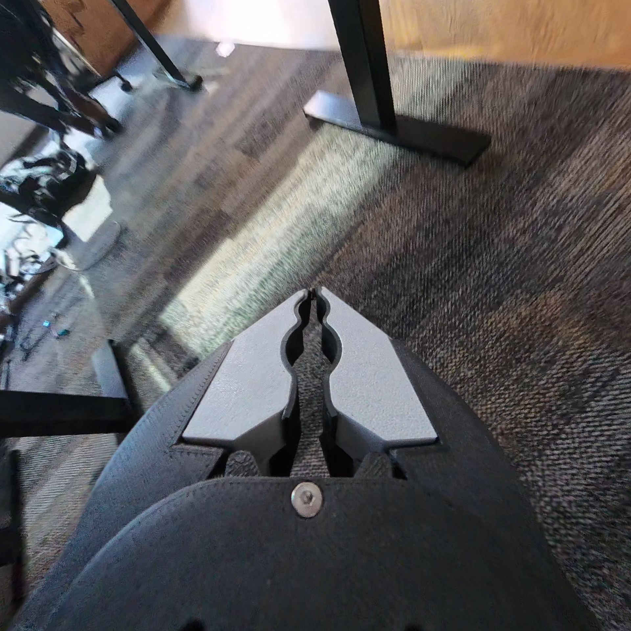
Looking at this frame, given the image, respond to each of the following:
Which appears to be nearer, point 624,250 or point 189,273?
point 624,250

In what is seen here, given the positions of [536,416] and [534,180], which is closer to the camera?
[536,416]

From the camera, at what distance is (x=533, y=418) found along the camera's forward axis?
39.4cm

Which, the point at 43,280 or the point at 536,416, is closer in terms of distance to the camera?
the point at 536,416

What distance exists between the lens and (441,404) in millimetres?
73

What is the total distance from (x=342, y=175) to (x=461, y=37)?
46.9cm

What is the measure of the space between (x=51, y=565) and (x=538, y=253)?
1.305 metres

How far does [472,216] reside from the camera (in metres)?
0.532

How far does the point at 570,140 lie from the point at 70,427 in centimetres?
118.4

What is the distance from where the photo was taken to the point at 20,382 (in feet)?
3.408

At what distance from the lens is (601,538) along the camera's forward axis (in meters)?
0.330

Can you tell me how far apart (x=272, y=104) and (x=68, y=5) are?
1.703 m

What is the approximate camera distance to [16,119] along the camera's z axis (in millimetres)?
2243

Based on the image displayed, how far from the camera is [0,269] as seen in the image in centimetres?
146.7

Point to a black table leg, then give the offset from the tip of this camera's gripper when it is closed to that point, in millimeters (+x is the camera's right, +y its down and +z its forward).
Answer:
(362, 61), offset (97, -515, 399)

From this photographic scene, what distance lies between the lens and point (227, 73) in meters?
1.222

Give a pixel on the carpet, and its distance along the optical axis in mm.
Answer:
[478,307], 473 mm

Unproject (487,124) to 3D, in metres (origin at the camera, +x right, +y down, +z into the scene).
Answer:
(0.377, -0.421, 0.582)

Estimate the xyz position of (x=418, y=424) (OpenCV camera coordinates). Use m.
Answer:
(0.026, 0.028, 0.068)
